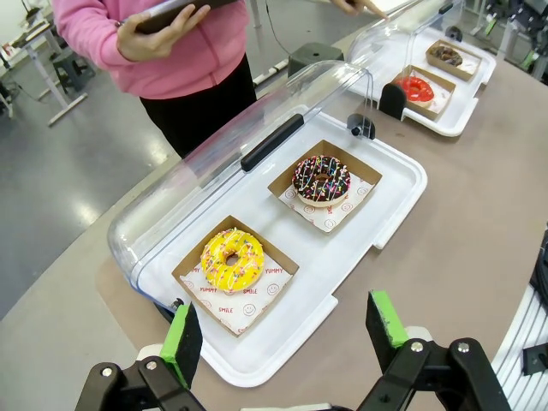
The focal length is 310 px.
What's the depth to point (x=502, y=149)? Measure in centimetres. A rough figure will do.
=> approximately 53 centimetres
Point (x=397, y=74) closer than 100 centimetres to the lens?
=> yes
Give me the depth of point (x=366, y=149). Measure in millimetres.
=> approximately 544 millimetres
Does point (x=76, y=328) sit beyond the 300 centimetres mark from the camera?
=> no
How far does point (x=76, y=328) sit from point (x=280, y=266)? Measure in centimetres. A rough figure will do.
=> approximately 142 centimetres
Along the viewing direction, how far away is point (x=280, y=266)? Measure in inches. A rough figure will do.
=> approximately 18 inches
